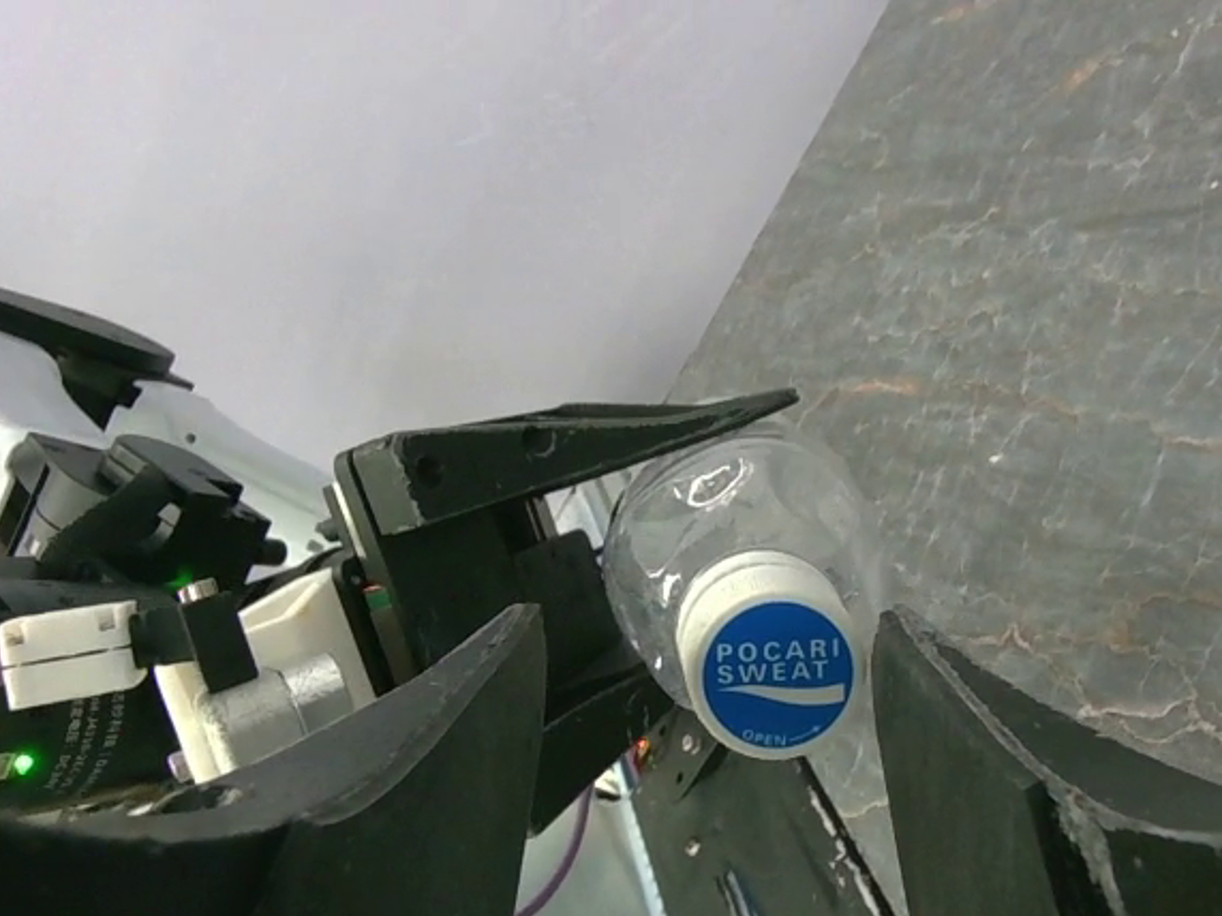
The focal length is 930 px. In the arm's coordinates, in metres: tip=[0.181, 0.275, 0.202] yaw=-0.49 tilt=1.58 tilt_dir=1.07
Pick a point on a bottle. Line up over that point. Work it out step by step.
Bottle: at (745, 572)
Going straight down, the gripper lands at: (708, 620)
Gap right in the image ≈ 0.004 m
Gap up in the image ≈ 0.009 m
Image right, in the arm's axes = (cos(yaw), sin(yaw)) = (cos(-0.49), sin(-0.49)) = (0.882, -0.471)
Image up, in the arm's axes = (-sin(yaw), cos(yaw)) = (0.471, 0.882)
Move = gap right × image right + gap up × image up = 0.004 × (0.882, -0.471) + 0.009 × (0.471, 0.882) = (0.008, 0.006) m
Goal = tip + move = (0.181, 0.275) + (0.008, 0.006) = (0.189, 0.281) m
Distance to move = √(0.008² + 0.006²) = 0.010 m
Lined up before moving (within 0.02 m)? 0.010 < 0.02, so yes
